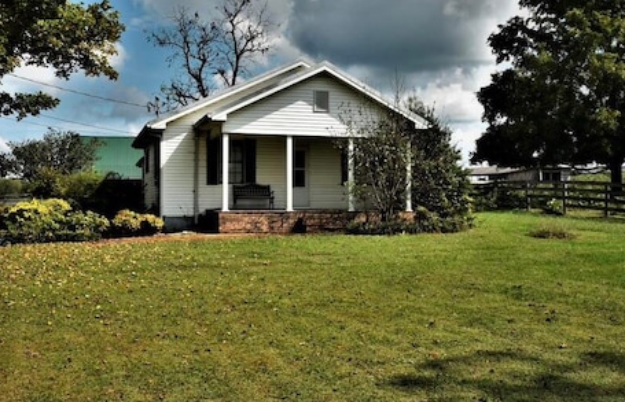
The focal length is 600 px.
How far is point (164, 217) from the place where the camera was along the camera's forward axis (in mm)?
19841

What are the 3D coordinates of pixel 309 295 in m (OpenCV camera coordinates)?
(-0.05, 1.43, 9.10)

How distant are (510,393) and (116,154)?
4908 cm

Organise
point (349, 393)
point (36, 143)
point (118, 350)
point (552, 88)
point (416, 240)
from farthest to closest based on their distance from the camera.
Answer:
point (36, 143)
point (552, 88)
point (416, 240)
point (118, 350)
point (349, 393)

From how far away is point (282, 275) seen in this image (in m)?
10.8

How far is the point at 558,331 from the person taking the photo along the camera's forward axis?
7.28 m

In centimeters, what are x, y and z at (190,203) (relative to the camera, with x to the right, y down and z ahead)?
(-422, 9, 2031)

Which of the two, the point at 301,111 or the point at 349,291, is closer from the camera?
the point at 349,291

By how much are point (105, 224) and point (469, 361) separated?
13541 mm

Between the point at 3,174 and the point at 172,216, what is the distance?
33.1 m

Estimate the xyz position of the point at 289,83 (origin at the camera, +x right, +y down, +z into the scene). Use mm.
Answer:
(-767, -3845, 19217)

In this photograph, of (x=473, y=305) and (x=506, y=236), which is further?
(x=506, y=236)

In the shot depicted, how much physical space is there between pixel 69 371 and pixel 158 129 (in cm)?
1469

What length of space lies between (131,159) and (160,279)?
42.0m

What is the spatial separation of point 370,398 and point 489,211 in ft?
74.4

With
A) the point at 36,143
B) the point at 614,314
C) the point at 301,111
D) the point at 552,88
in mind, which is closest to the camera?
the point at 614,314

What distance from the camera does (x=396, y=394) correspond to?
17.3 feet

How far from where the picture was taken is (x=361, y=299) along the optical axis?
8.84 m

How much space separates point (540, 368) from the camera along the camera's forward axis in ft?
19.6

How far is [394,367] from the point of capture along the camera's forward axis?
19.6ft

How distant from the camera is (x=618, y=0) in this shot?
2981cm

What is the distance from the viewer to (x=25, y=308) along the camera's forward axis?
27.7ft
